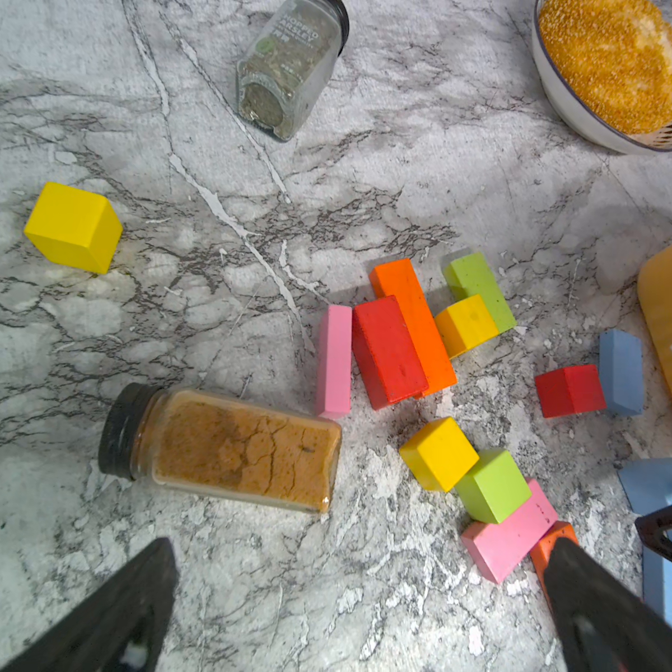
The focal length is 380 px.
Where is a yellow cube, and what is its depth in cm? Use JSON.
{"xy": [75, 227], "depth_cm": 18.9}
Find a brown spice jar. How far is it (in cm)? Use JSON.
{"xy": [209, 444], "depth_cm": 17.0}
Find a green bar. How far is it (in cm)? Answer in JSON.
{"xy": [471, 278], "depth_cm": 26.9}
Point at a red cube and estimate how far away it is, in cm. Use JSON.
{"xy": [568, 388], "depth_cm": 25.2}
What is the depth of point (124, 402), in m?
0.166
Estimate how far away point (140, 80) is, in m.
0.254
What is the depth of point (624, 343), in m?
0.296
